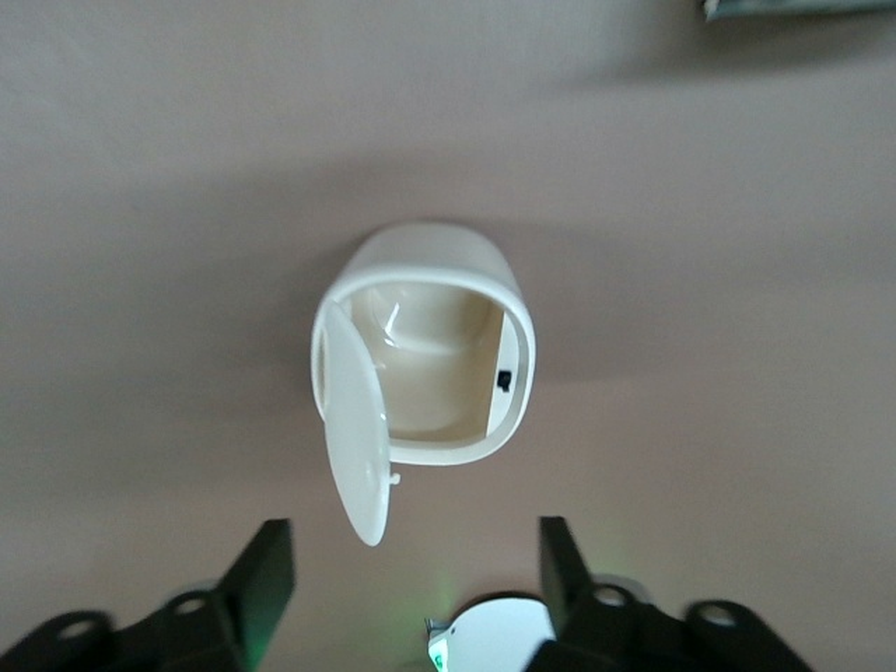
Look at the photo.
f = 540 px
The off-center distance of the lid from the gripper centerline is 4.9 centimeters to the left.
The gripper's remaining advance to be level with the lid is 15.4 centimeters.
